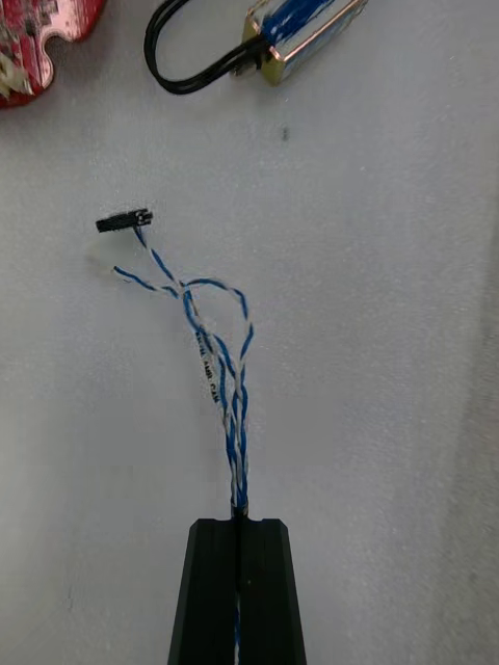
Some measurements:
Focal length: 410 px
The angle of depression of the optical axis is 85°.
